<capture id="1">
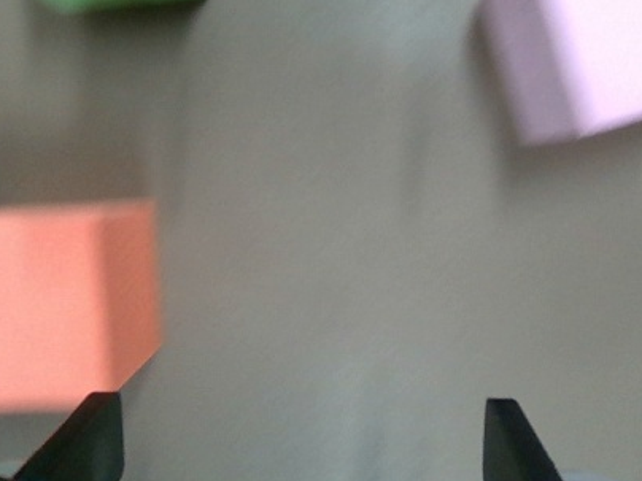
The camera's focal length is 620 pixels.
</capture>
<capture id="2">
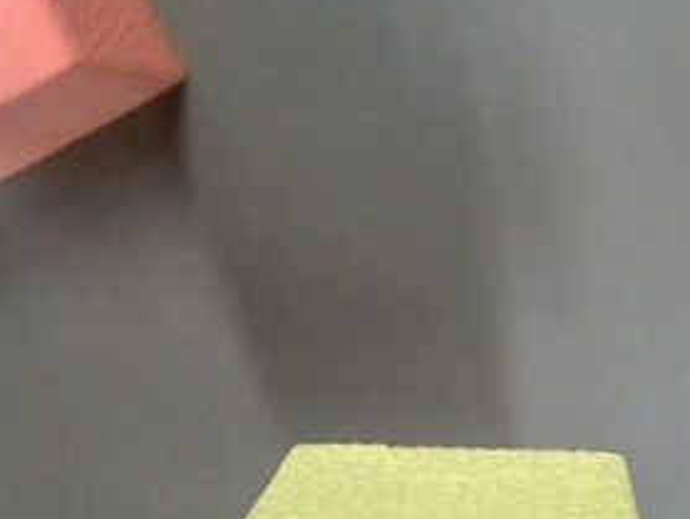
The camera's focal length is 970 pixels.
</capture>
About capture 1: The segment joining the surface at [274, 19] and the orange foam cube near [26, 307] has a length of 6 in.
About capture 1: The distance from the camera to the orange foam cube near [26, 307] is 8 in.
